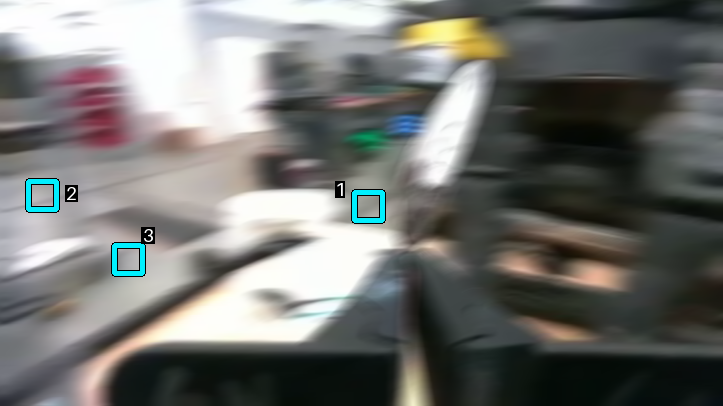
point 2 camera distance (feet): 10.0
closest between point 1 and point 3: point 3
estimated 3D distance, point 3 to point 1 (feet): 6.1
